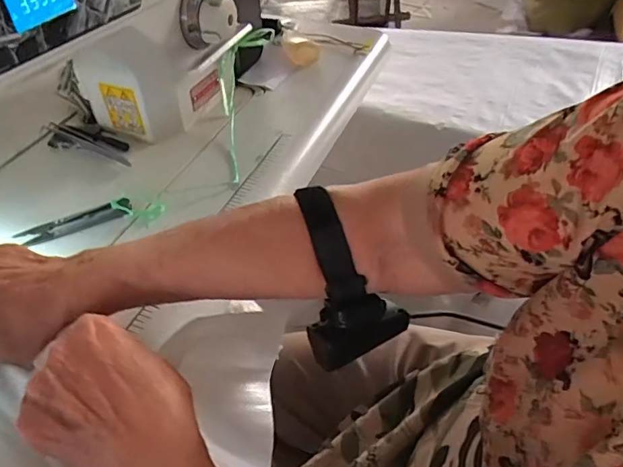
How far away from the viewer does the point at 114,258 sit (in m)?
0.312

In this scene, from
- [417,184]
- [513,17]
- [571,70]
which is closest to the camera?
[417,184]

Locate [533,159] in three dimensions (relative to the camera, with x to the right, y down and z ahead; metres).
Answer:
(0.113, -0.038, 0.255)

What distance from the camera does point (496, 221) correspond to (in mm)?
267

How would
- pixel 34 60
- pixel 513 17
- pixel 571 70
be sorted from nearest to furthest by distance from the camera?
1. pixel 34 60
2. pixel 571 70
3. pixel 513 17

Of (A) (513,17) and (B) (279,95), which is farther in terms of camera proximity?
(A) (513,17)

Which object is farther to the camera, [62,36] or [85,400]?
[62,36]

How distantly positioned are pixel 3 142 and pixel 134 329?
0.286 meters

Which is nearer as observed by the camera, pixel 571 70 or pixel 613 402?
pixel 613 402

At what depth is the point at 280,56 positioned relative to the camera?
2.011 feet

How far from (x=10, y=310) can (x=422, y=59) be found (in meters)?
0.834

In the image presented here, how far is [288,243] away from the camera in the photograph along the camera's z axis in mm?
314

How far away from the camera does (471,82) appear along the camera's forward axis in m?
0.859

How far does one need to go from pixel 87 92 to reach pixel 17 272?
10.65 inches

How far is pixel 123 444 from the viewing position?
0.242 metres

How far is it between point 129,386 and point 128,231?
201 mm

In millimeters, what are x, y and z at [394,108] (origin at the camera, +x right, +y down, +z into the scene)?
(139, -209, 837)

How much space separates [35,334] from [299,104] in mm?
371

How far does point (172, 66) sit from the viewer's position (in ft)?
1.596

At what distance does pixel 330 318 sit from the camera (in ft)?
1.119

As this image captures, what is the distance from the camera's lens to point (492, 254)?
28.2cm

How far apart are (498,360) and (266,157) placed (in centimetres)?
29.2

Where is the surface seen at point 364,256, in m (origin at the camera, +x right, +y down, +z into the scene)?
(0.034, 0.014, 0.319)
